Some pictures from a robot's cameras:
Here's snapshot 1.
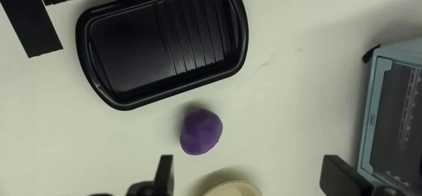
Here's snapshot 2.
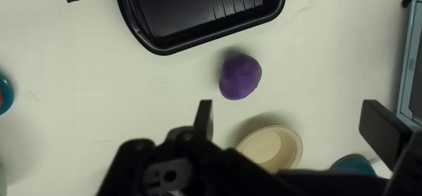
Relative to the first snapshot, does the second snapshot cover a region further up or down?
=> down
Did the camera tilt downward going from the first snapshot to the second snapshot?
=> yes
